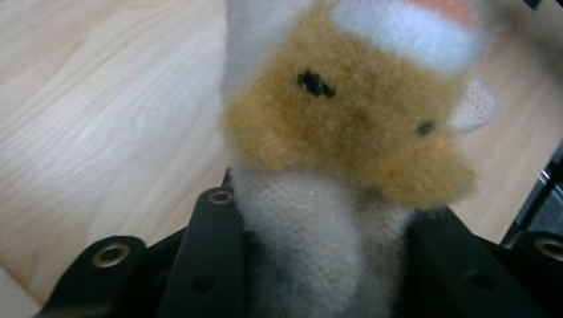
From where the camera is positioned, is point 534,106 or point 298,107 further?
point 534,106

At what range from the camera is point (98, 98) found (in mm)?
205

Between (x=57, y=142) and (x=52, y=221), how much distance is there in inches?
2.09

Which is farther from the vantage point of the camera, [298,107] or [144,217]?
[144,217]

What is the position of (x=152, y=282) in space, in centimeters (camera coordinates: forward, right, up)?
(6.6, -3.0, -2.9)

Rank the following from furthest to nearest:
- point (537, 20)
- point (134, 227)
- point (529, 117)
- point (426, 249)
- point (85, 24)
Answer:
point (537, 20) → point (529, 117) → point (85, 24) → point (134, 227) → point (426, 249)

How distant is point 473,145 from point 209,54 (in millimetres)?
251

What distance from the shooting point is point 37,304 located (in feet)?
0.557

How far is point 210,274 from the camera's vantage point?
55mm

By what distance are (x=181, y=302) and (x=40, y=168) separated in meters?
0.198

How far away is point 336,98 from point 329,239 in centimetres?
3.2

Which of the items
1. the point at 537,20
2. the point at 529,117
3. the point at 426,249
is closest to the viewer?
the point at 426,249

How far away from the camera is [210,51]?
232mm

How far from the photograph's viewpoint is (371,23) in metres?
0.058

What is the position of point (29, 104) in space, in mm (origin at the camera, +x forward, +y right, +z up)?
(195, -171, 37)

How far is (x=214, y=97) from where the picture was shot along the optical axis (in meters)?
0.224

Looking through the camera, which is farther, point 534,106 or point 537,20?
point 537,20

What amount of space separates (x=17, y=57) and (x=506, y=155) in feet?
1.351

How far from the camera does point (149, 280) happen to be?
2.58 inches

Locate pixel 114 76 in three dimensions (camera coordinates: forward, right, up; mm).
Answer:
(211, -122, 61)

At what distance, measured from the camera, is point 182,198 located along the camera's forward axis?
20.1 cm

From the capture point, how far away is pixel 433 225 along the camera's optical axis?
0.069 m

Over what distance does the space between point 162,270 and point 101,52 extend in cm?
20.8
